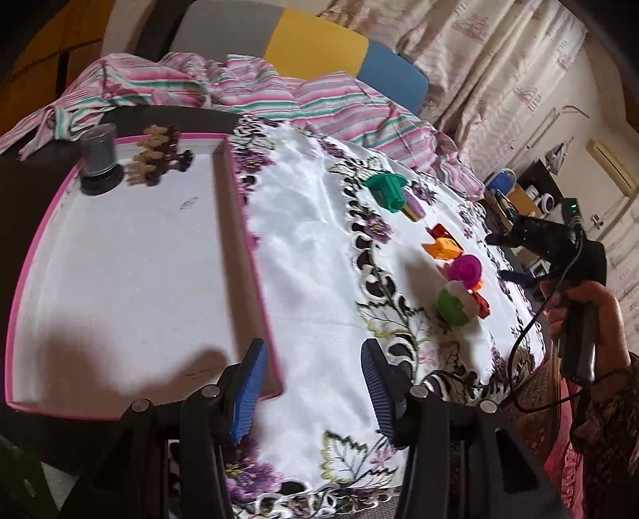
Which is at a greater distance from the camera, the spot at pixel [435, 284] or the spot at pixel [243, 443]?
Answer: the spot at pixel [435, 284]
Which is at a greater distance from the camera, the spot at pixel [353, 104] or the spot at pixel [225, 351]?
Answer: the spot at pixel [353, 104]
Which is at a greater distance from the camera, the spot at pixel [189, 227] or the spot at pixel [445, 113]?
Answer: the spot at pixel [445, 113]
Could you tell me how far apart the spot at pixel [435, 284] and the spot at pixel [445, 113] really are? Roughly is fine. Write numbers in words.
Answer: one thousand three hundred seventy-one millimetres
